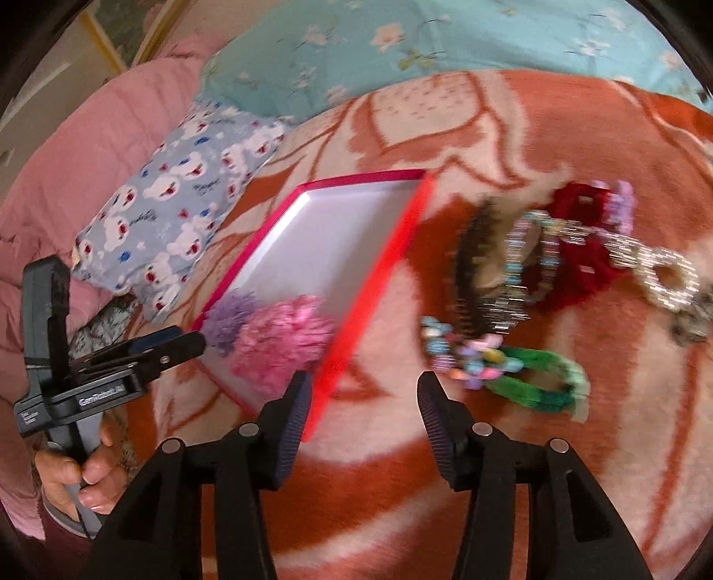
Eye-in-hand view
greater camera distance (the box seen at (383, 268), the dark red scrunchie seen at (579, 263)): the box
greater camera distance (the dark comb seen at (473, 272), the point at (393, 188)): the point at (393, 188)
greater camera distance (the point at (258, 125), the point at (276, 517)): the point at (258, 125)
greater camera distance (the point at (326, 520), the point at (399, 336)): the point at (399, 336)
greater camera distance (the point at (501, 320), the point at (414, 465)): the point at (501, 320)
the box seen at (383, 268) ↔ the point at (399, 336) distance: 5.6cm
